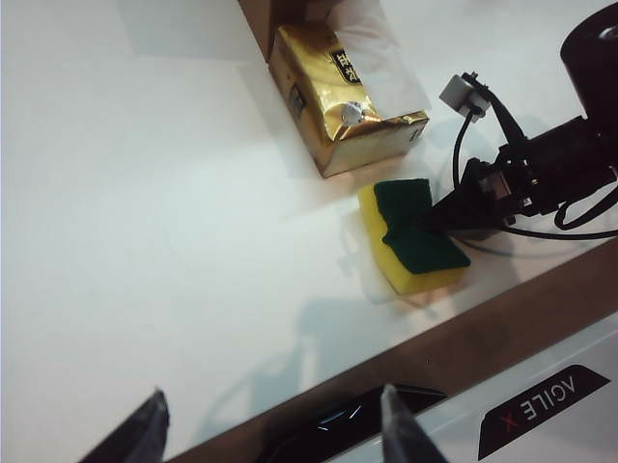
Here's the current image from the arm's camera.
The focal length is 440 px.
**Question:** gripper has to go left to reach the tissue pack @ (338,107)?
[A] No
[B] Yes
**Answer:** A

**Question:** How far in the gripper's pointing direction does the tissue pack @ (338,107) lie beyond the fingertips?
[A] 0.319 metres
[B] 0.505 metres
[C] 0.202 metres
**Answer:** A

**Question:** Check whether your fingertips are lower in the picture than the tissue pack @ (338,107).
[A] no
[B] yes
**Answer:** B

